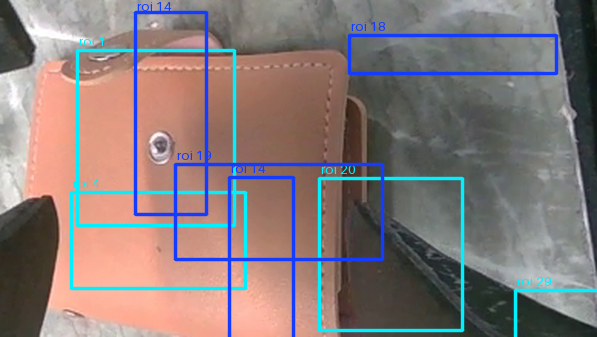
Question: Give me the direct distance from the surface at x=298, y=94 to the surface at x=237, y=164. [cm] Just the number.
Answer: 2.4

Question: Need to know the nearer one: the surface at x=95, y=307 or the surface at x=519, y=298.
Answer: surface at x=519, y=298

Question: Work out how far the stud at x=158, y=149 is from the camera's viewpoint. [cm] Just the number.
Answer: 17.7

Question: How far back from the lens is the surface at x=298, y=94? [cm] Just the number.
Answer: 16.0

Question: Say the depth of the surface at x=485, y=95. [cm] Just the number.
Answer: 16.3

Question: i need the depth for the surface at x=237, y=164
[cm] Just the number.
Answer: 16.7

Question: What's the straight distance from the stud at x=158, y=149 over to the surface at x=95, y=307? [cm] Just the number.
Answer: 5.1

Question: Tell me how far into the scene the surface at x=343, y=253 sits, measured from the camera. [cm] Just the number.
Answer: 16.3

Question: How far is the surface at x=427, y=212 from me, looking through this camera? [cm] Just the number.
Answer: 17.2

